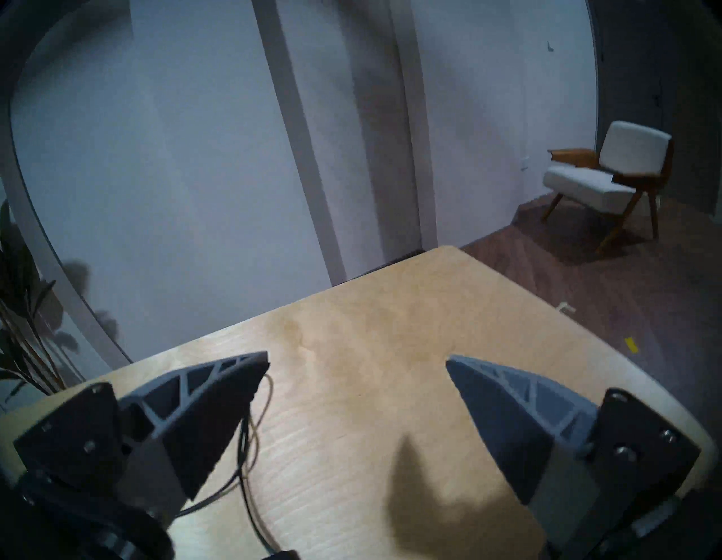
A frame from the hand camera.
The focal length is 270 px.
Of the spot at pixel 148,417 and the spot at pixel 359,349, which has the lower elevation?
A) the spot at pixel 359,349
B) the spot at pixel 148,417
A)
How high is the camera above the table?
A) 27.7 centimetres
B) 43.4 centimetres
A)
